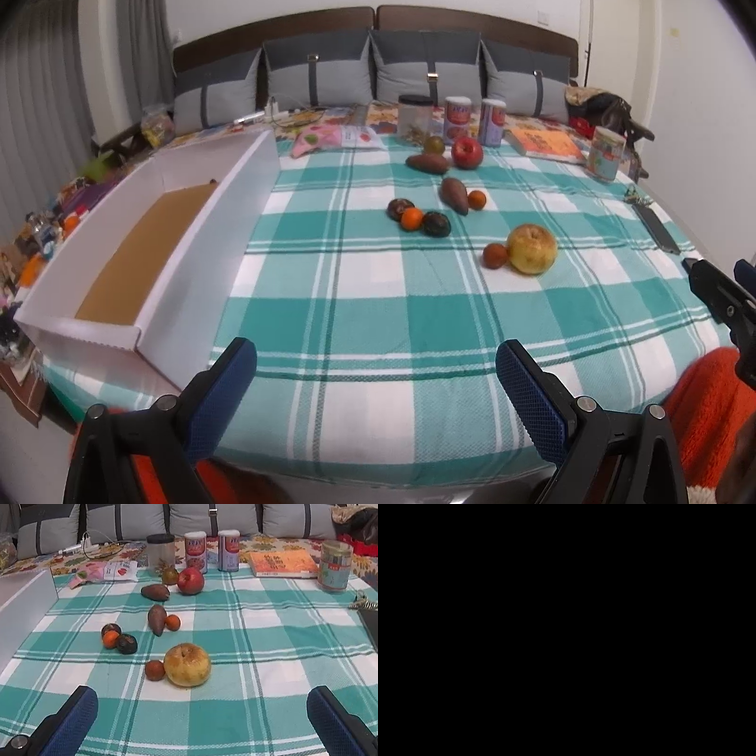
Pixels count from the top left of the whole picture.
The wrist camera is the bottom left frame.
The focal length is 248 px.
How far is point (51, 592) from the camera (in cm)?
59.0
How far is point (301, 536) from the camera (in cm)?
142.2
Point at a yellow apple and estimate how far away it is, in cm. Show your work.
Position in the image: (187, 664)
Edges: (164, 670), (210, 660)
Size in the image = sqrt((210 - 164)^2 + (670 - 660)^2) = 47 px
Real size: about 6.5 cm
Distance from the camera = focal length * real size / size in the image = 248 * 6.5 / 47 = 34.3 cm
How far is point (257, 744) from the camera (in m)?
0.262
